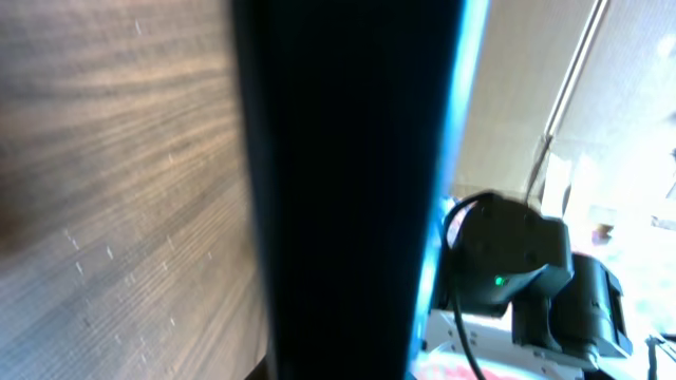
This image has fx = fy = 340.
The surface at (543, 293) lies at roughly 25 cm from the camera.
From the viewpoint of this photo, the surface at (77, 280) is 12 cm away.
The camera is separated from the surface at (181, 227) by 18 cm.
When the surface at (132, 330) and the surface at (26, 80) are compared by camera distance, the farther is the surface at (132, 330).
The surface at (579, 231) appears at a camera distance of 94 cm.
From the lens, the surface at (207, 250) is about 21 cm away.
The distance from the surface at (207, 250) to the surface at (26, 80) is 13 cm.
